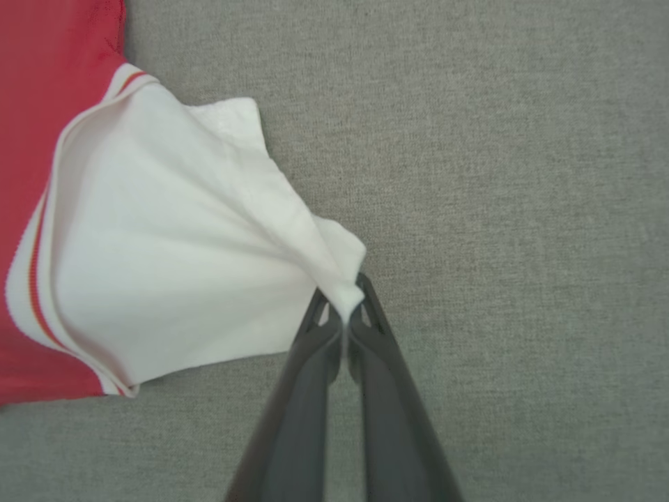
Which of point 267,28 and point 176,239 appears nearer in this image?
point 176,239

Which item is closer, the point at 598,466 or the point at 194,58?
the point at 598,466

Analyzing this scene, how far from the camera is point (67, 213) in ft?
0.456

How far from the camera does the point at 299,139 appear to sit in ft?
0.508

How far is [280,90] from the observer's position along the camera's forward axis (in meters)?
0.159

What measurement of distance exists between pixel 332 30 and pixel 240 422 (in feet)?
0.604

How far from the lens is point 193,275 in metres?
0.134

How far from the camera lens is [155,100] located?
0.479 ft

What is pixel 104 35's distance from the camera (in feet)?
0.534

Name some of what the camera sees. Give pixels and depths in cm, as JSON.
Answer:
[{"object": "garment", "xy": [165, 265], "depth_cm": 13.4}]

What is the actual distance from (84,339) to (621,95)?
0.833 ft

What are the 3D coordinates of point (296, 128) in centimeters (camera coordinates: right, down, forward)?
(-1.7, -5.6, 15.6)

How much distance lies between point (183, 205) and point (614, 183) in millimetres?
181

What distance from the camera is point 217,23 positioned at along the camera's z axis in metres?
0.168

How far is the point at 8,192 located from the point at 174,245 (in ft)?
0.275

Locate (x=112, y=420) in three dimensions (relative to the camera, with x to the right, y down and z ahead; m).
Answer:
(-0.100, 0.077, 0.151)

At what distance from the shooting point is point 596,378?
0.443 feet

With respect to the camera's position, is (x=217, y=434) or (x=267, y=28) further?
(x=267, y=28)
